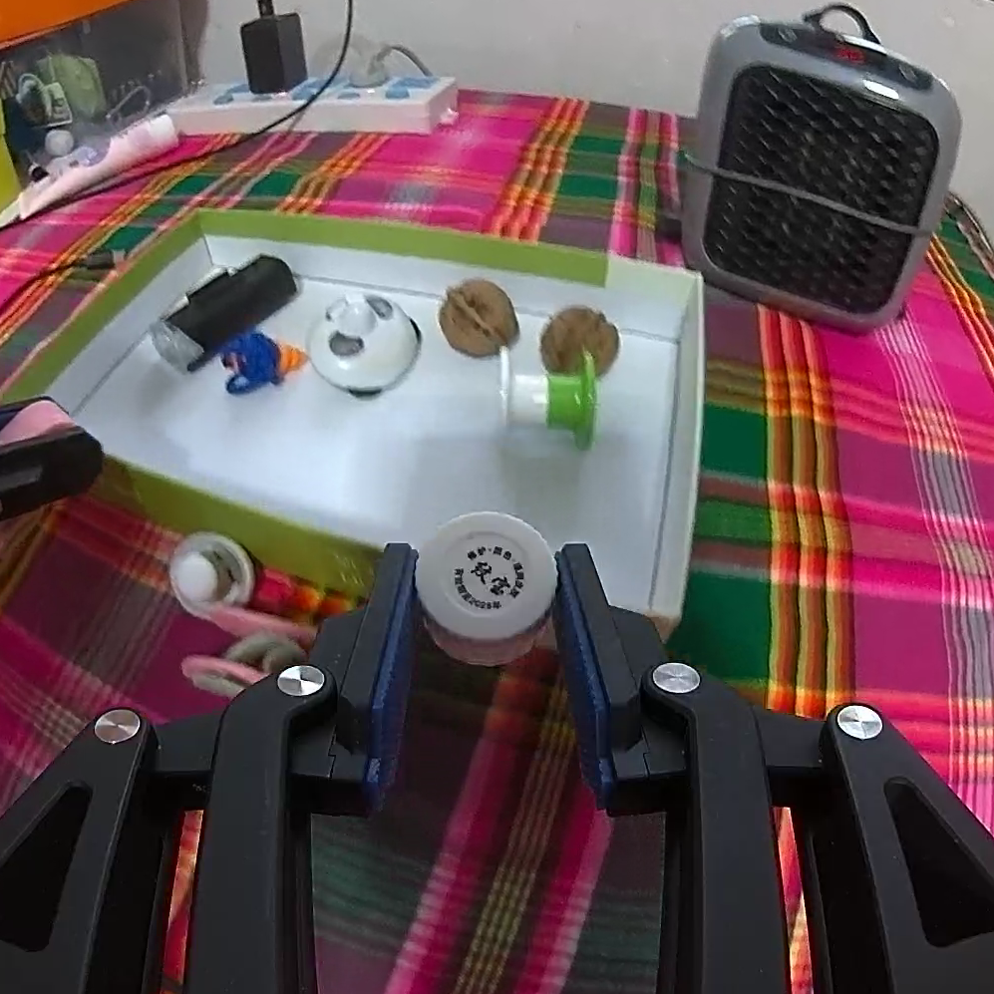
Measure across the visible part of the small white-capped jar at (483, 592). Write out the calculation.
Actual span ≈ 2.8 cm
Opposite edges: (473, 659), (496, 513)
Apparent span = √((496 − 473)² + (659 − 513)²) = 148 px
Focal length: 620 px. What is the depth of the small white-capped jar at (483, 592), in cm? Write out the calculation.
Depth = focal length × actual span / apparent span = 620 × 2.8 / 148 = 11.7 cm
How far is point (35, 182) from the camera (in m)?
0.423
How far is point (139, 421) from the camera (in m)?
0.219
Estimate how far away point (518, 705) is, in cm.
14.9
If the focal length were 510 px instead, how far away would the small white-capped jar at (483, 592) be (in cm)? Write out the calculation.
Depth = focal length × actual span / apparent span = 510 × 2.8 / 148 = 9.6 cm
